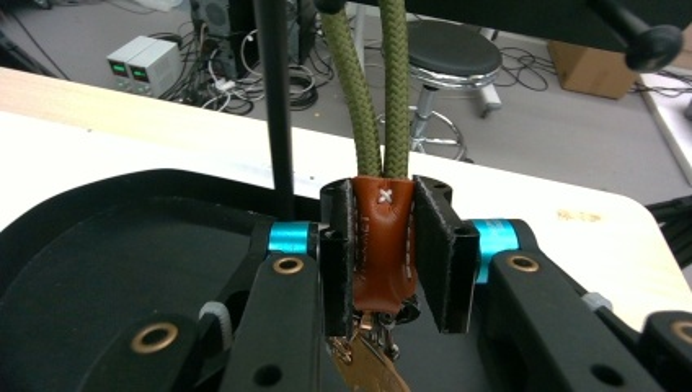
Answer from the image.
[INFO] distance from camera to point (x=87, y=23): 175 centimetres
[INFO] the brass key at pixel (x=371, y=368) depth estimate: 11 centimetres
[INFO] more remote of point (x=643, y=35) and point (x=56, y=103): point (x=56, y=103)
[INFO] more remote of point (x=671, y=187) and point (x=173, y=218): point (x=671, y=187)
